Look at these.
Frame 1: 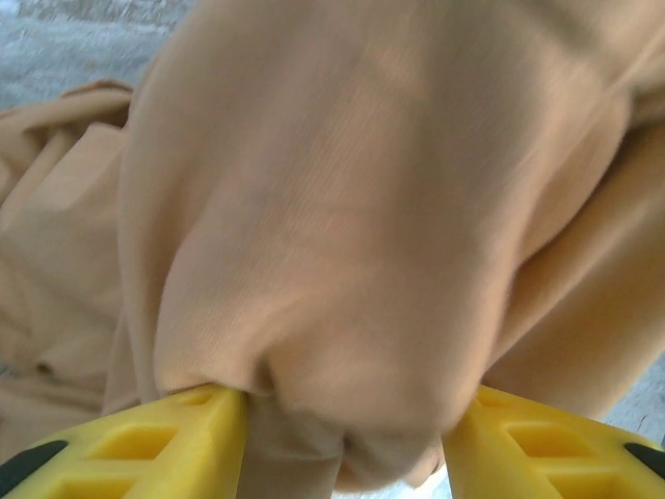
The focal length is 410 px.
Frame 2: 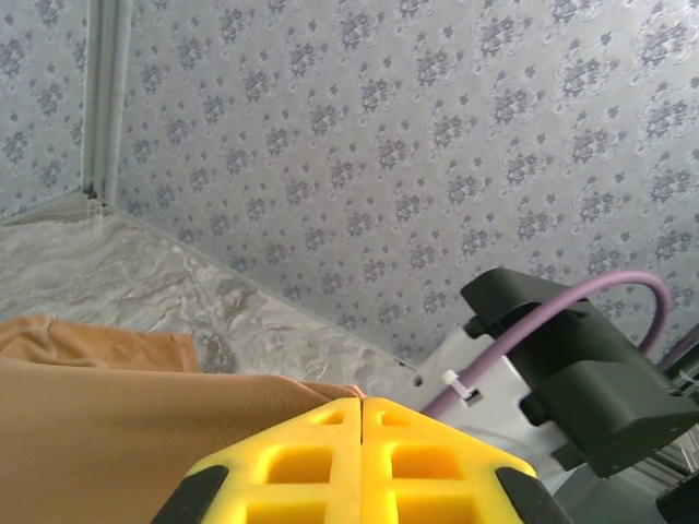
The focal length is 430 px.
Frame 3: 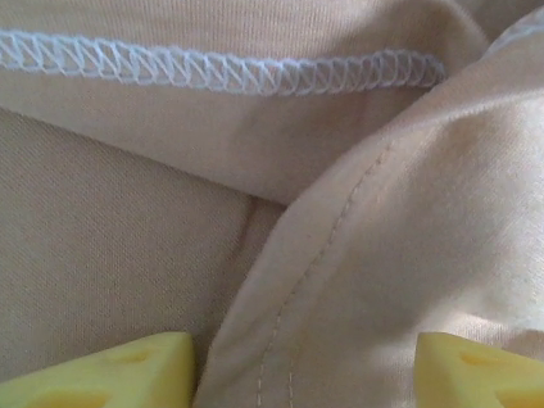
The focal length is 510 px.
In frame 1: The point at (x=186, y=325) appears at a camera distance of 7.4 cm.
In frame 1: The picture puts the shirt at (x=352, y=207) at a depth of 6.7 cm.
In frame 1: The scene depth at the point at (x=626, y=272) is 8.3 cm.
